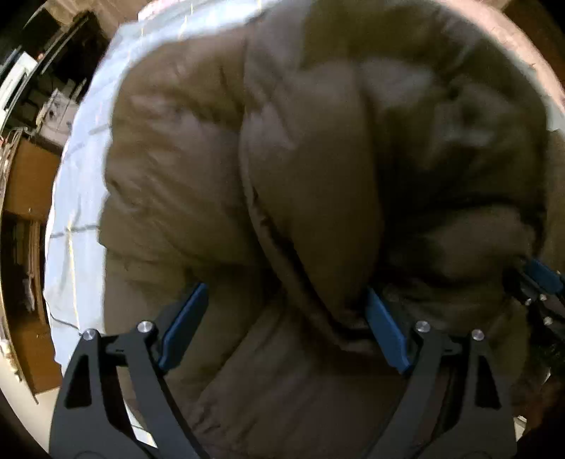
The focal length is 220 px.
How far away does the point at (x=122, y=209) sit from the point where this was shot in cm? Round it. Don't use digits.
twelve centimetres
Find the distance between the point at (x=362, y=100) and the point at (x=122, y=209). In cm, please. Round it. Don't use digits.
sixteen centimetres
How do the point at (x=287, y=268) and the point at (x=203, y=349) compare, which is closer to the camera?
the point at (x=287, y=268)
When you look at this photo, can you tell me which of the two, the point at (x=173, y=242) or the point at (x=349, y=226), is positioned farther away from the camera that took it?
the point at (x=173, y=242)
I need to know: is the point at (x=362, y=100) nearer the camera than the point at (x=208, y=273) is? Write 1 for yes and 0 for no.
1
How much distance lies between the point at (x=349, y=226) and the point at (x=208, y=273), point to point in cm? Round it. Don't use digits.
nine centimetres
